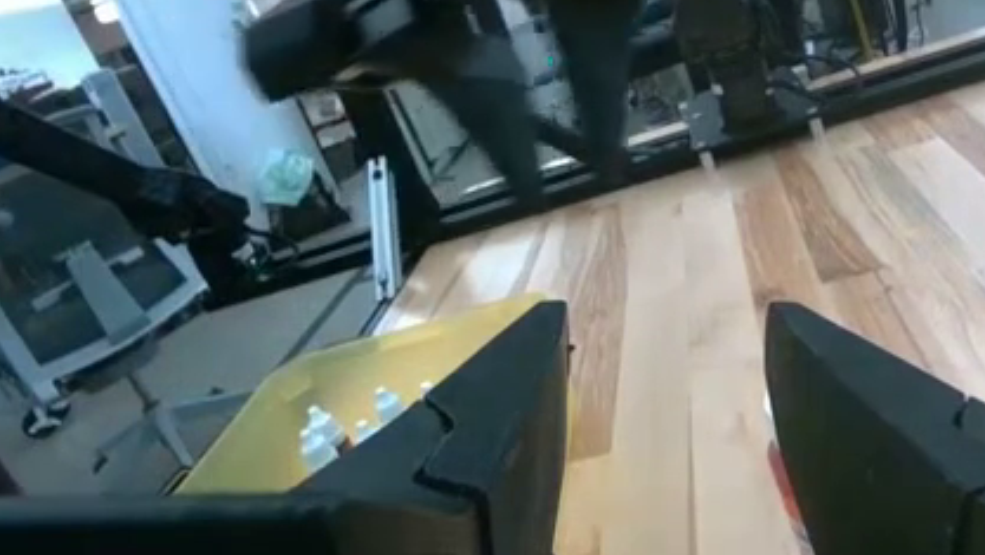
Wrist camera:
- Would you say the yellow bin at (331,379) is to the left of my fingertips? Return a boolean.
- true
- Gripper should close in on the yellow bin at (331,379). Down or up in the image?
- down
